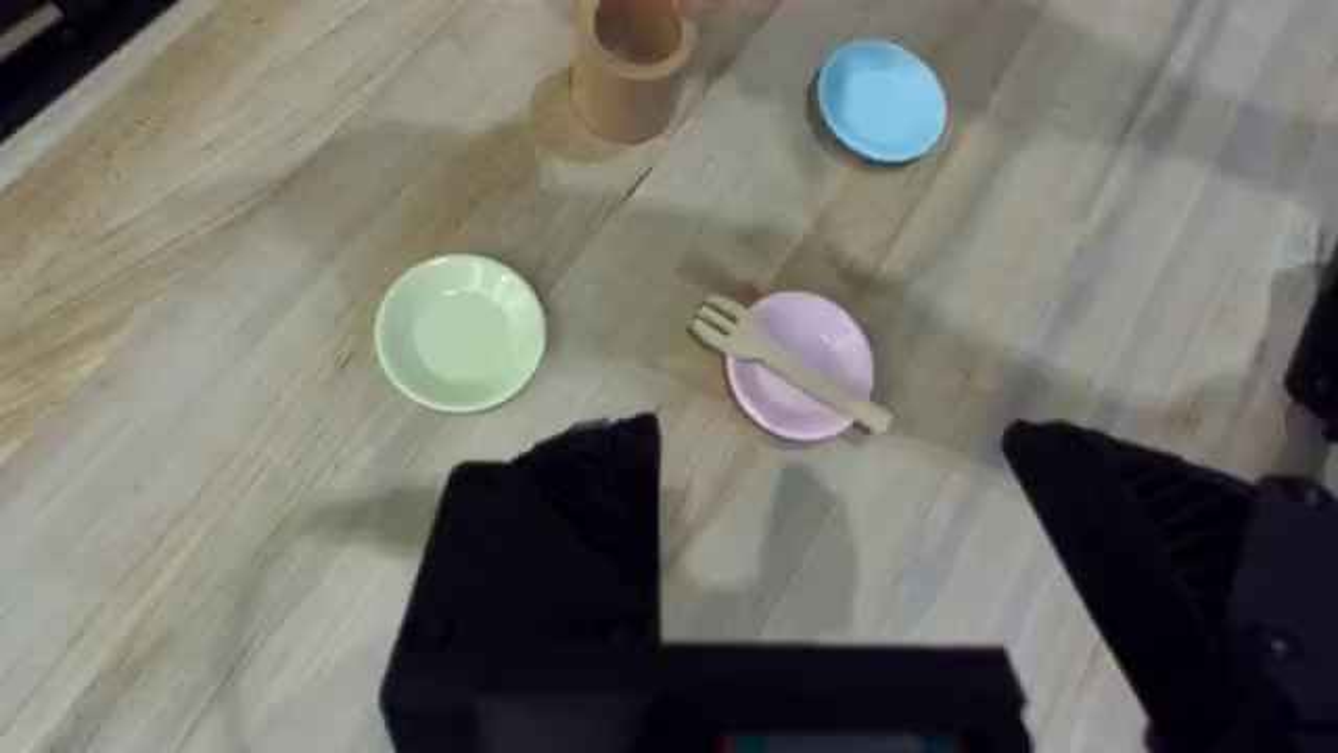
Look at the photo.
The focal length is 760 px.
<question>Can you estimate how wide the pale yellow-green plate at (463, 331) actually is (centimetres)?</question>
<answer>8.0 centimetres.</answer>
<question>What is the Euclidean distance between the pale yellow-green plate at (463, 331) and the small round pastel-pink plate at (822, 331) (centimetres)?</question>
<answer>18.5 centimetres.</answer>
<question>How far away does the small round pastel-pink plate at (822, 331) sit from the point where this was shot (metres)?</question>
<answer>0.403 metres.</answer>
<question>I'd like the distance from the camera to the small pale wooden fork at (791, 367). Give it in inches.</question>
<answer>15.2 inches.</answer>
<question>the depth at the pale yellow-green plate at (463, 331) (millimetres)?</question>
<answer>372 millimetres.</answer>
